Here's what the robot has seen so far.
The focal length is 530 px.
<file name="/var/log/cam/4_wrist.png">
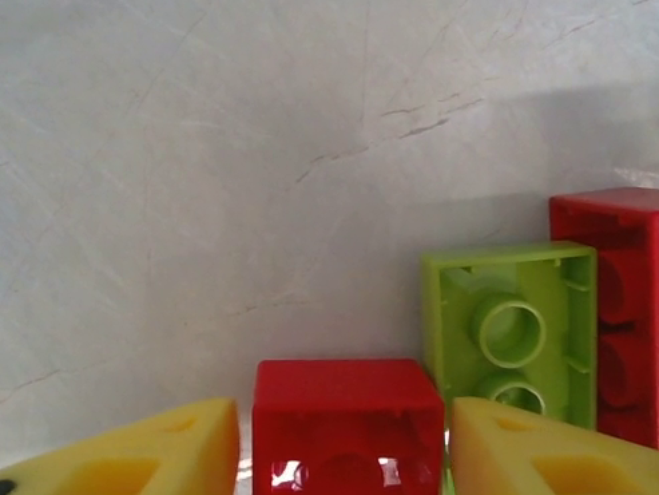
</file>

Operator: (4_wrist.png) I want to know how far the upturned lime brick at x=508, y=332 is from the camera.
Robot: 9.9 centimetres
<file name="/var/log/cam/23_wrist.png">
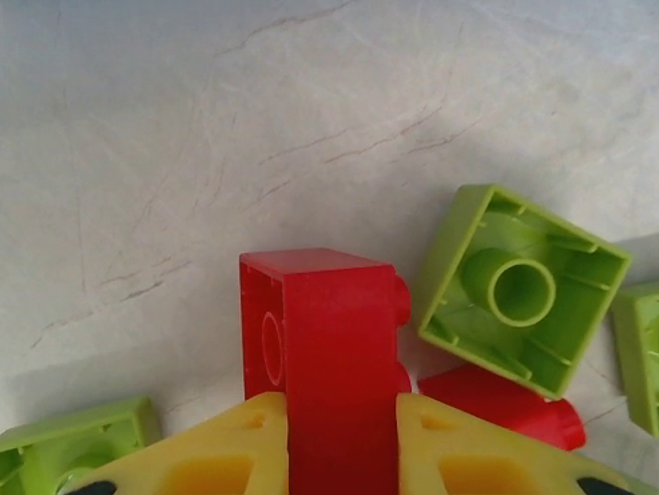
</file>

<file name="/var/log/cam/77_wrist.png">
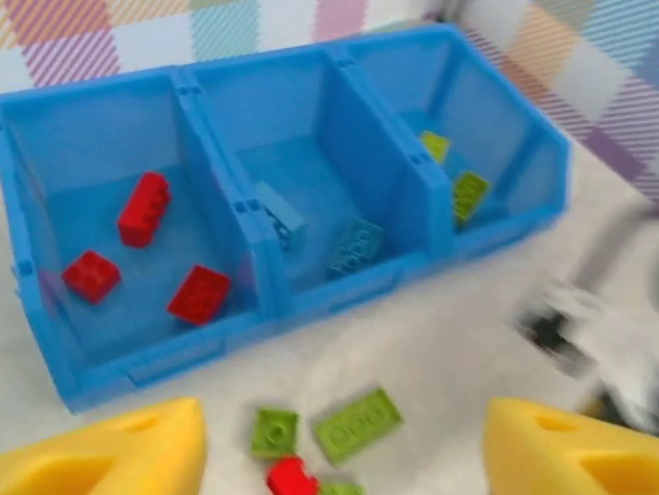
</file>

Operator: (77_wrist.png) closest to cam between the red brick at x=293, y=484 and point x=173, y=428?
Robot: Point x=173, y=428
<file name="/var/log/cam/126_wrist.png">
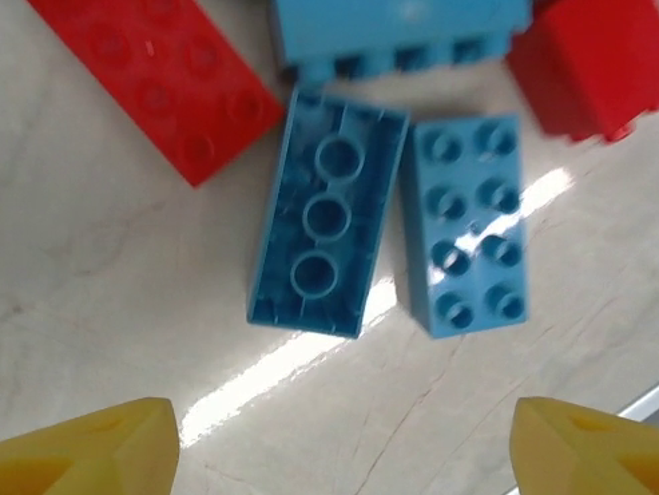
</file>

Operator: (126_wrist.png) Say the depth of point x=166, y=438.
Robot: 8.9 centimetres
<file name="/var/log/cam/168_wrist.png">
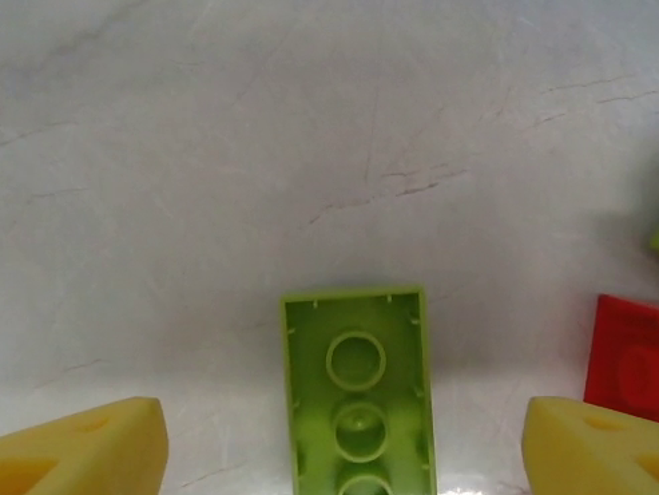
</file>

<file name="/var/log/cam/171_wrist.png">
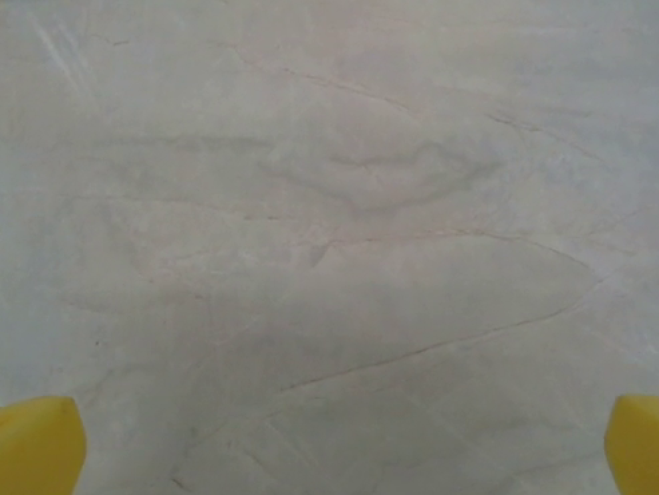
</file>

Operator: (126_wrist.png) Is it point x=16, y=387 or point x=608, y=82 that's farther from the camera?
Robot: Point x=16, y=387
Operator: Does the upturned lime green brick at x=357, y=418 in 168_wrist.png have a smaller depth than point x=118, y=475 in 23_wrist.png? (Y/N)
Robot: N
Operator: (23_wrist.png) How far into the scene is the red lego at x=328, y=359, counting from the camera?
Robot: 7.9 centimetres
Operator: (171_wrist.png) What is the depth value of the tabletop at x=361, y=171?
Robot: 22.1 centimetres
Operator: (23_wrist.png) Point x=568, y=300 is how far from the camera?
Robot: 10.6 centimetres
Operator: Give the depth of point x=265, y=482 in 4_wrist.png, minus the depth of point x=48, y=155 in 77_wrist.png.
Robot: -37.1 centimetres
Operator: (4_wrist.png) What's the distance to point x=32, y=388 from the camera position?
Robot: 10.5 centimetres
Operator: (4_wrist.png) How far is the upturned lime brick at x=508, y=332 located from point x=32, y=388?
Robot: 9.3 centimetres
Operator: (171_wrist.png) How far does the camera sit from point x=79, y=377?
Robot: 18.1 centimetres
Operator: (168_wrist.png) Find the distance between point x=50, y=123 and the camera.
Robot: 12.4 centimetres
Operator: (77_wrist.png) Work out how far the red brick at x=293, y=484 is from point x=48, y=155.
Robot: 34.2 centimetres
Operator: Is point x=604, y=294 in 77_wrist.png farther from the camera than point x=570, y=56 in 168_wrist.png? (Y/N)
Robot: Y
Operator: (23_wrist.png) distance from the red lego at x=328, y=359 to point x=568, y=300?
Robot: 5.6 centimetres
